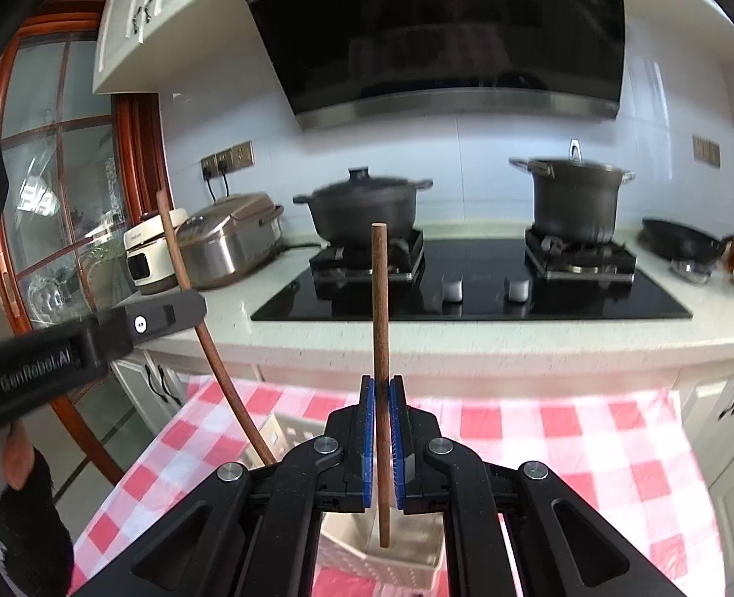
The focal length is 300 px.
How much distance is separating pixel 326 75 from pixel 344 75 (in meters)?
0.05

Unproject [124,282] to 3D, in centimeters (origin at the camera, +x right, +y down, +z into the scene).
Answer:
(-116.4, -9.0, 112.2)

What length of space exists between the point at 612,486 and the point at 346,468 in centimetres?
35.3

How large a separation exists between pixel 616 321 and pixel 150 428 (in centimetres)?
141.8

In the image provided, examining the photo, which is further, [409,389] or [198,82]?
[198,82]

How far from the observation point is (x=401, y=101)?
668 mm

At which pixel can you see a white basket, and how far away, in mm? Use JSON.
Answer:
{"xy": [377, 561], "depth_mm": 140}

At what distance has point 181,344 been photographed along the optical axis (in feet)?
1.68

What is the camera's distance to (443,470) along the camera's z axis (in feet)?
0.23

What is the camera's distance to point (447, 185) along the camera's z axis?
0.83 metres

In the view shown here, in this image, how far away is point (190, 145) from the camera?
0.97 meters

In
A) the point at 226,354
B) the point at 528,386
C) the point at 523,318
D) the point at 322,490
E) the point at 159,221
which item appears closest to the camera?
the point at 322,490

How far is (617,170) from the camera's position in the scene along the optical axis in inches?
15.24

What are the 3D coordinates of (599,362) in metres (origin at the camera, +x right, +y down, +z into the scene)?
(0.300, 0.079, 0.303)

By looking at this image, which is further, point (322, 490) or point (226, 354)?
point (226, 354)

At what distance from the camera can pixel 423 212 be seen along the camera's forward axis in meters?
0.89

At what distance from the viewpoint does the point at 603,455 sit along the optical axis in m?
0.25

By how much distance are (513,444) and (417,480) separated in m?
0.32
